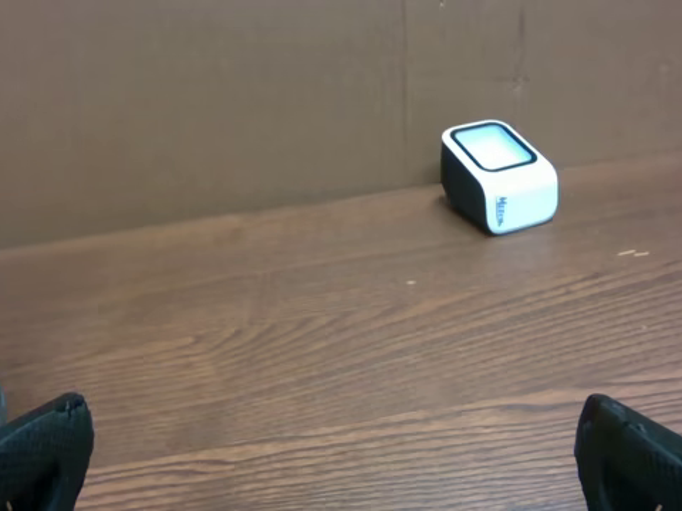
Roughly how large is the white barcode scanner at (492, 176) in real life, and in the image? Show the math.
Physical size ≈ 11.4 cm
Edges: (444, 188), (549, 164)
Apparent size = √((549 - 444)² + (188 - 164)²) = 108 px
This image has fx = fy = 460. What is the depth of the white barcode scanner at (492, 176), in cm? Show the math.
Distance from the camera = focal length × physical size / apparent size = 460 × 11.4 / 108 = 48.6 cm
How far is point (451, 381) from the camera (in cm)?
32.0
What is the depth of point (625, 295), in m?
0.38
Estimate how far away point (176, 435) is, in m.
0.30
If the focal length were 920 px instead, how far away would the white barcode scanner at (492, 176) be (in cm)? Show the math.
Distance from the camera = focal length × physical size / apparent size = 920 × 11.4 / 108 = 97.1 cm
